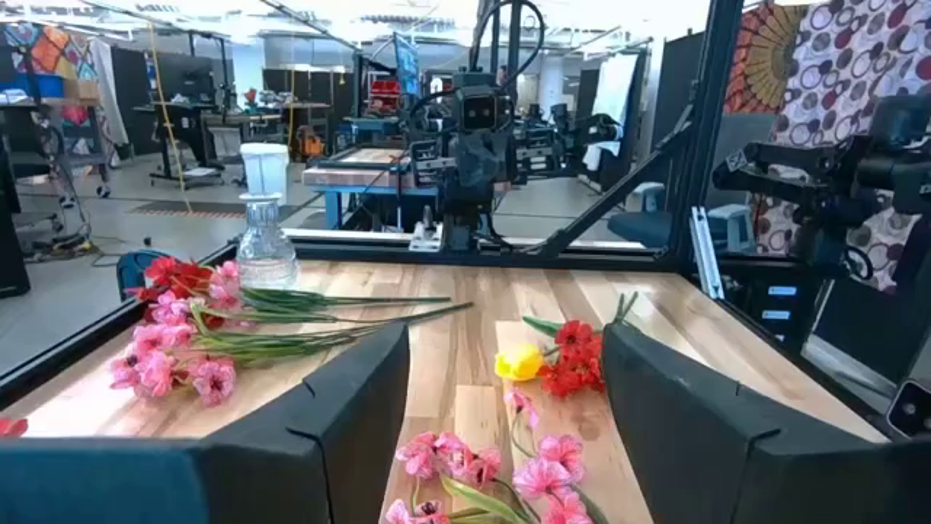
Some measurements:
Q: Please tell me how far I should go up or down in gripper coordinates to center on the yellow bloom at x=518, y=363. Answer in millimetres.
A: 177mm down
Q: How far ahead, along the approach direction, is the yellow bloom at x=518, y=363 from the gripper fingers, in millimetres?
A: ~283mm
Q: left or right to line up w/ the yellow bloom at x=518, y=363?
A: right
